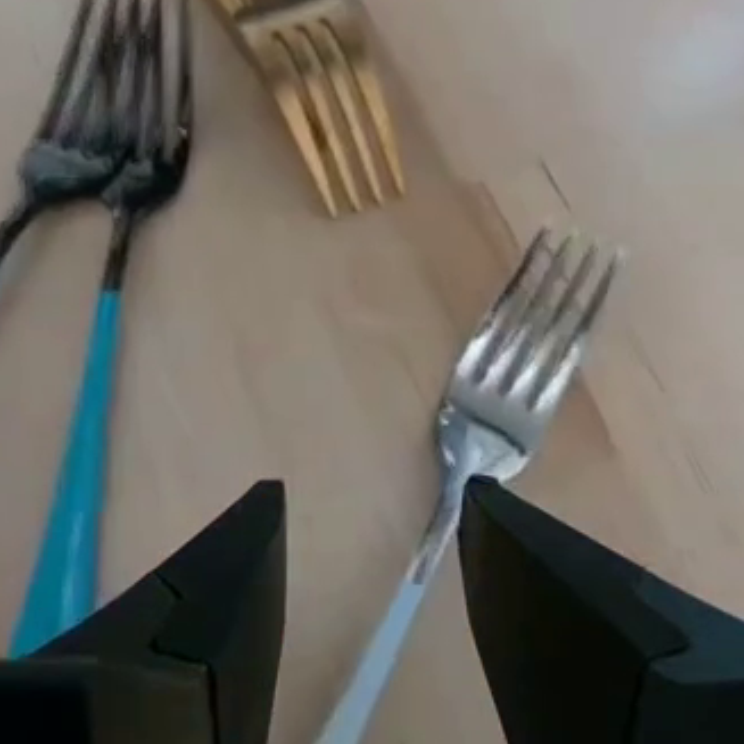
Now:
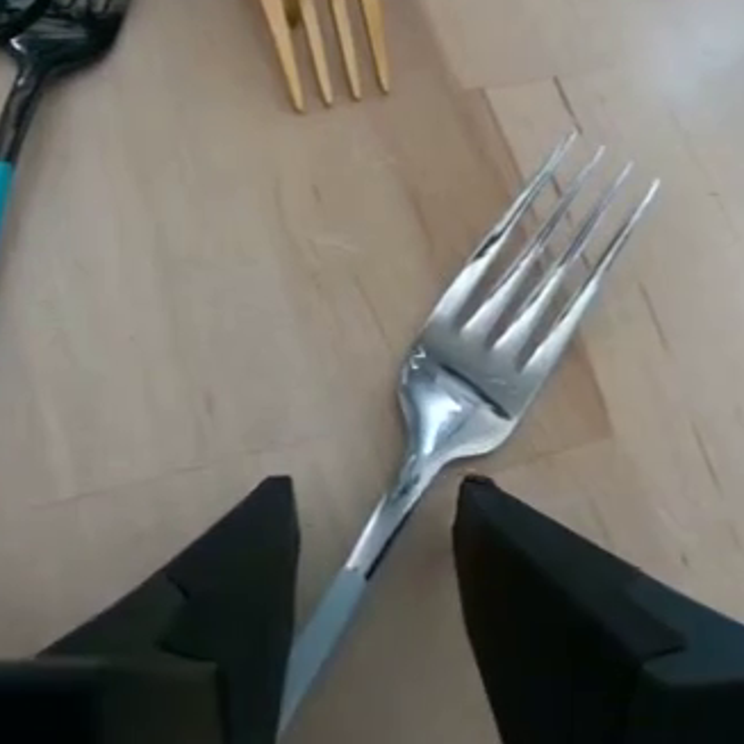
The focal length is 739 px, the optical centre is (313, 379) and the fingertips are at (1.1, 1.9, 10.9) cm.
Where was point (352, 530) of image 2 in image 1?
[409, 553]
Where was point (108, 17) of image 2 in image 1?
[174, 164]
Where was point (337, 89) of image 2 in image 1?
[363, 197]
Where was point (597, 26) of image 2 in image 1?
[570, 116]
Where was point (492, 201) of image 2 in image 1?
[495, 274]
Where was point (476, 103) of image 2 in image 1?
[477, 192]
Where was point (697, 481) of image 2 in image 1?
[690, 489]
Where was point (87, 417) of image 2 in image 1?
[197, 486]
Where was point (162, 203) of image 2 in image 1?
[235, 305]
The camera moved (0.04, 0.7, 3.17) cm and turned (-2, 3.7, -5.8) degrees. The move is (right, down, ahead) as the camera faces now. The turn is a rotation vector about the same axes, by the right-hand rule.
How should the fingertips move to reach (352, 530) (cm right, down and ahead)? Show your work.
In image 1: (409, 553)
Lens distortion: small
Corrected for the turn = (409, 553) rotated by (2, -3.7, 5.8) degrees = (344, 531)
Parallax in x = 344 − 352 = -8 px, too small to triangulate
Estimated depth ≈ 11.0 cm
Right of the camera = (x − centre x) × depth / focal length = (352 − 313) × 11.0 / 739 = 0.6 cm
Down from the camera = (y − centre y) × depth / focal length = (530 − 379) × 11.0 / 739 = 2.2 cm
From the fingertips = (right, down, depth) − fingertips = (0.6, 2.2, 11.0) − (1.1, 1.9, 10.9) = (-0.5, 0.3, 0.1) cm
Between the fingers? yes
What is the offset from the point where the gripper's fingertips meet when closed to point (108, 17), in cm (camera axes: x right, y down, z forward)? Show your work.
In image 1: (174, 164)
Lens distortion: small
Corrected for the turn = (174, 164) rotated by (2, -3.7, 5.8) degrees = (147, 117)
Parallax in y = 117 − 17 = 100 px
Pixels from centre = 117 − 379 = -262 px
Depth = (focal length × move down − pixels from centre × move ahead) / parallax = (739 × 0.7 − (-262) × 3.17) / 100 = (517.3 − (-830.54)) / 100 = 1347.84 / 100 = 13.5 cm
Right of the camera = (x − centre x) × depth / focal length = (108 − 313) × 13.5 / 739 = -3.7 cm
Down from the camera = (y − centre y) × depth / focal length = (17 − 379) × 13.5 / 739 = -6.6 cm
From the fingertips = (right, down, depth) − fingertips = (-3.7, -6.6, 13.5) − (1.1, 1.9, 10.9) = (-4.8, -8.5, 2.6) cm
Between the fingers? no
